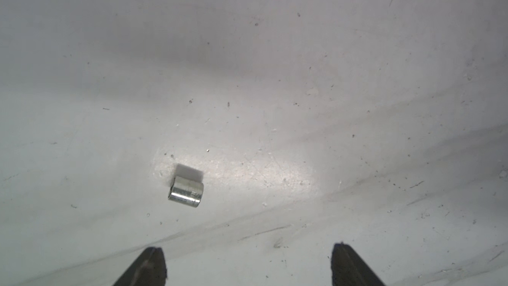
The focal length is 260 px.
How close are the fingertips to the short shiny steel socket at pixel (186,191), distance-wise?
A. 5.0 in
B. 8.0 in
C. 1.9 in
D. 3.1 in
D. 3.1 in
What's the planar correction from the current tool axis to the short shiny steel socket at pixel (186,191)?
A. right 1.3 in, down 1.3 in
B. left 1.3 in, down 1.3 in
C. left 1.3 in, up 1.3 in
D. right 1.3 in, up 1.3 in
B. left 1.3 in, down 1.3 in
